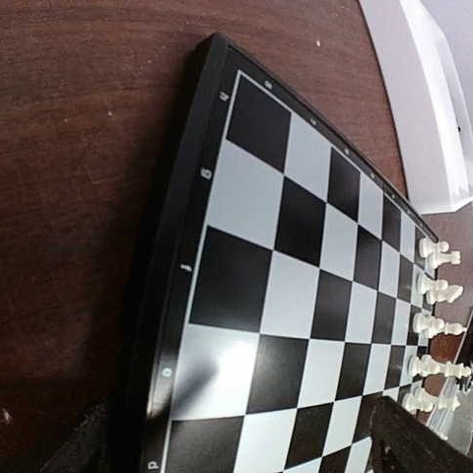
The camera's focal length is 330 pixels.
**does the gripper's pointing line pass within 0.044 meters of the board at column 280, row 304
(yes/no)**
Yes.

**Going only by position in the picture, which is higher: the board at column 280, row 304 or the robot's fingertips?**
The board at column 280, row 304.

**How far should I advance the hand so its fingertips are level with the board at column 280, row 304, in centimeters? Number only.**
4.3

